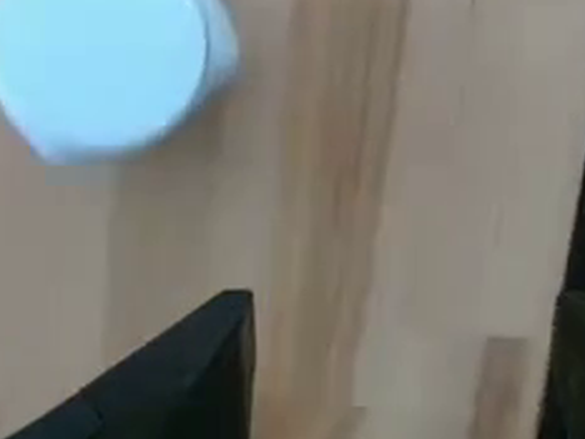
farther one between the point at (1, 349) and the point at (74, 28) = The point at (1, 349).
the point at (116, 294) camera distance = 218 millimeters.
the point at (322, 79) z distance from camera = 212 millimeters.
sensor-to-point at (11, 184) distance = 210 millimeters.
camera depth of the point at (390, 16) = 210 millimeters.
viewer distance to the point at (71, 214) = 212 millimeters.
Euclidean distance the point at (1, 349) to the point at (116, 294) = 33 millimeters.
